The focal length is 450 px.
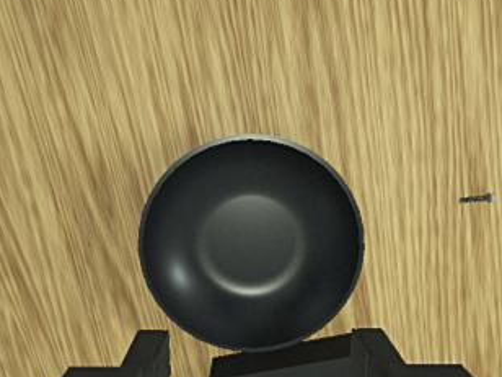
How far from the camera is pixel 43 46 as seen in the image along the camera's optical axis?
0.28m

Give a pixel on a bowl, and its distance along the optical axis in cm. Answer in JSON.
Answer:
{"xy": [251, 242], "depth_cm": 29.8}

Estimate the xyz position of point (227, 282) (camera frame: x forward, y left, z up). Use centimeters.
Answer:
(30.2, 1.7, -6.6)

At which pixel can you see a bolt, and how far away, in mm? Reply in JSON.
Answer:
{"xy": [479, 198], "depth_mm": 293}

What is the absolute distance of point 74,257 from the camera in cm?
30.4

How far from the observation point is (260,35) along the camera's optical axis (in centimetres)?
28.3

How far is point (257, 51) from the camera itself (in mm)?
285

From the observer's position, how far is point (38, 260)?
0.30 metres

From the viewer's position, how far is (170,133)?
0.29 meters

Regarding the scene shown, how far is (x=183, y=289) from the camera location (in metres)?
0.29

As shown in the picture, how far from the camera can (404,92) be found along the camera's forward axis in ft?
0.94

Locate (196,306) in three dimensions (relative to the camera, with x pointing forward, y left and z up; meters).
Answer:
(0.292, 0.037, -0.080)
